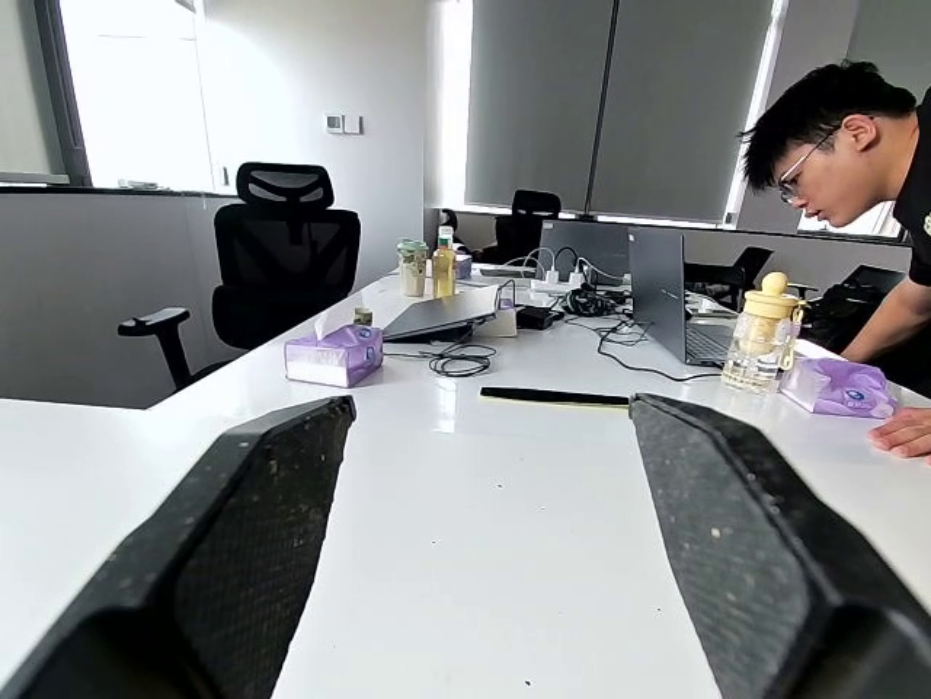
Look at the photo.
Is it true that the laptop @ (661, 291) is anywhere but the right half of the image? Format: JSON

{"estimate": "no"}

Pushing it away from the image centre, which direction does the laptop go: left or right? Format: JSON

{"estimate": "right"}

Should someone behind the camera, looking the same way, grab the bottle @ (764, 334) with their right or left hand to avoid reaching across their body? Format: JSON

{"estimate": "right"}

